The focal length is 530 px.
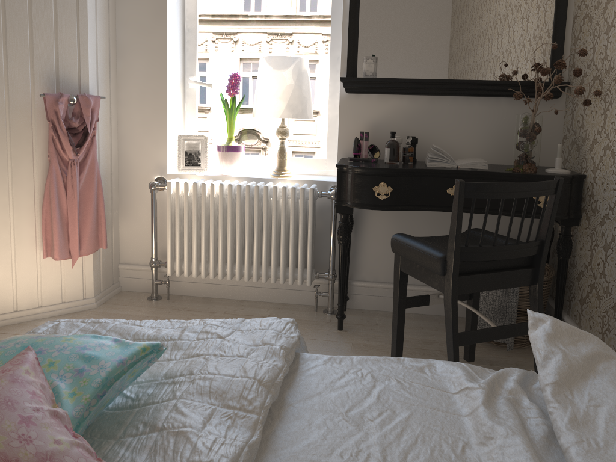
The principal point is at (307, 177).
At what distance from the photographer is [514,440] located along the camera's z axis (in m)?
0.90

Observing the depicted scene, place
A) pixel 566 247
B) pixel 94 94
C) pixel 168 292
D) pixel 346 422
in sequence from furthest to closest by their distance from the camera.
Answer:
1. pixel 168 292
2. pixel 94 94
3. pixel 566 247
4. pixel 346 422

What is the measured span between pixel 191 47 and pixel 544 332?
8.35 ft

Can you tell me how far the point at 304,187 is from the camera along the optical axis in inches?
107

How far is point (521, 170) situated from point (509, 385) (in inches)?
57.7

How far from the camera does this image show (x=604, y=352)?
3.51 ft

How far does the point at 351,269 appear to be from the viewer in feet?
9.48

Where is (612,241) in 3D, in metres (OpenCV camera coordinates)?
(1.17, 0.25, 2.05)

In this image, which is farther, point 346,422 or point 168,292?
point 168,292

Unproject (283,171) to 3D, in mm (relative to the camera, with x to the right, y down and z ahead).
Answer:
(-138, -32, 2929)

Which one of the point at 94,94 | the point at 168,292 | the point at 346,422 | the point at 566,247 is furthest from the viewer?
the point at 168,292

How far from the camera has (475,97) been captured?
2695 mm

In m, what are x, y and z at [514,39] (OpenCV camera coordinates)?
(1.02, -0.69, 2.63)

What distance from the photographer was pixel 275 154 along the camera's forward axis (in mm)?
3130

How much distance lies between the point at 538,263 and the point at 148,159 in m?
2.06

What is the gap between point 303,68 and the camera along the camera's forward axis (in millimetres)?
2811

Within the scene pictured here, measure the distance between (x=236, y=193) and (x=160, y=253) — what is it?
2.05 feet

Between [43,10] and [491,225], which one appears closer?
[43,10]

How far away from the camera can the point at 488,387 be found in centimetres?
108

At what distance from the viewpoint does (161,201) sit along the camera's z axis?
9.82ft

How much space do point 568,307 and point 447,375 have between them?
1574mm

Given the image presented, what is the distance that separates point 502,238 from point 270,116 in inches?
51.3

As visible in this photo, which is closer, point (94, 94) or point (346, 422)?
point (346, 422)
